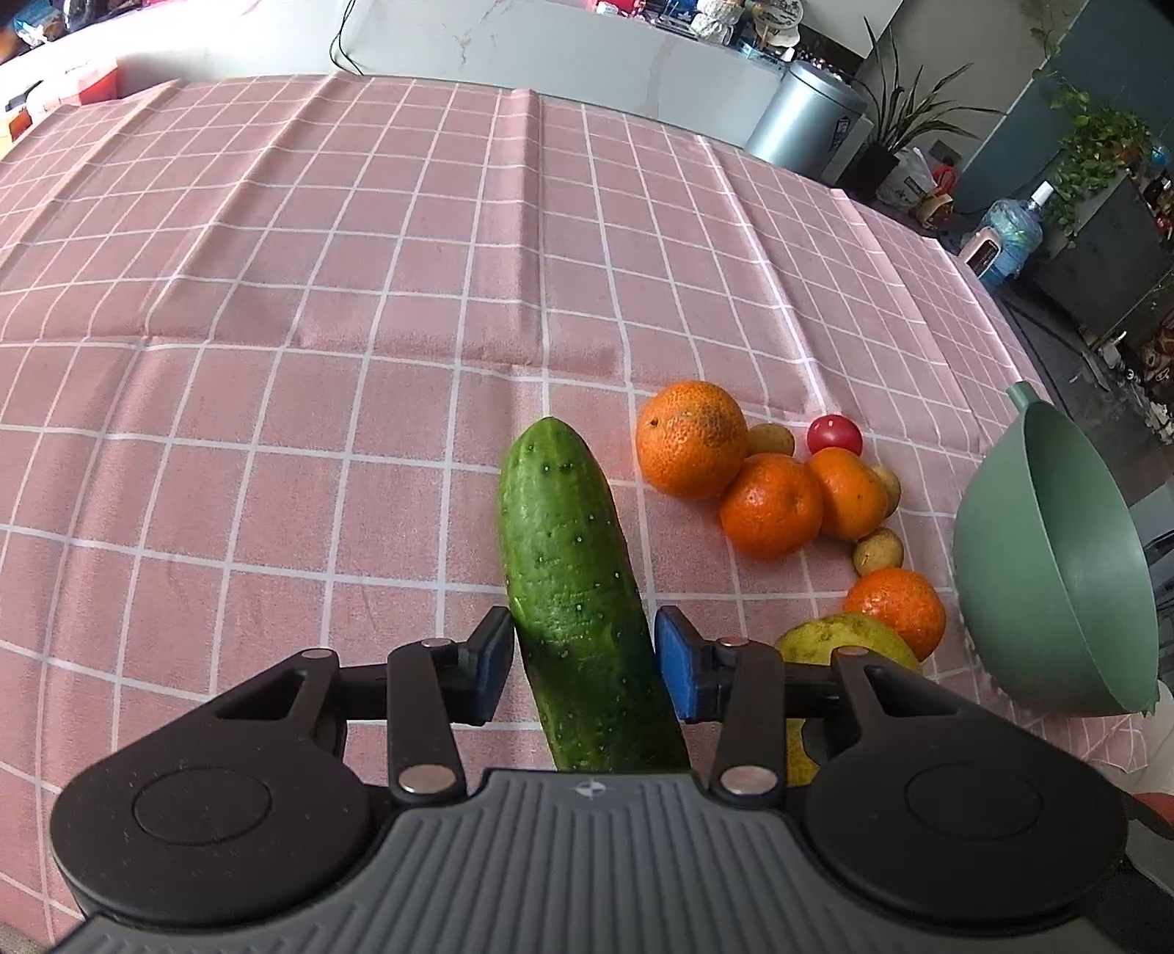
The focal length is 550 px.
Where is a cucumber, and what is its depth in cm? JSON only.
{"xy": [605, 707], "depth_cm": 12.2}
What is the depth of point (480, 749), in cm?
15.8
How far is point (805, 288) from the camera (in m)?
0.350
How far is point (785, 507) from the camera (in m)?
0.200
